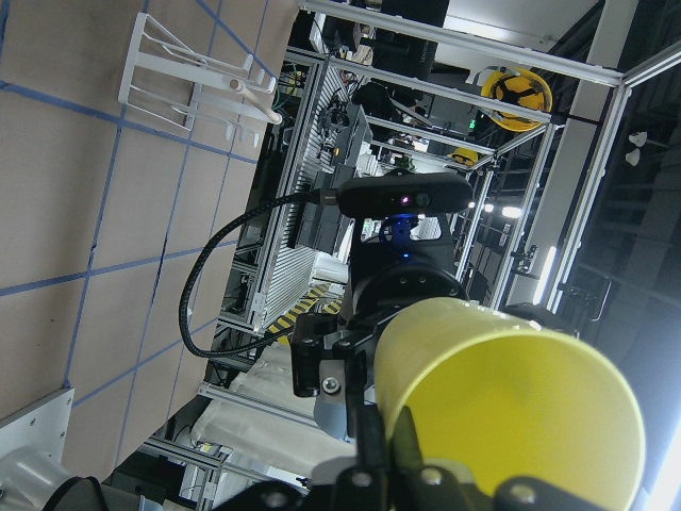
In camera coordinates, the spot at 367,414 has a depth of 14.9 cm.
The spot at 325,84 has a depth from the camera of 205.5 cm.
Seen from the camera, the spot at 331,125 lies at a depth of 233.7 cm.
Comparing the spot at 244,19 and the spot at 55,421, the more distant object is the spot at 244,19.
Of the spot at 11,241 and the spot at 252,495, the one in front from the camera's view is the spot at 252,495.
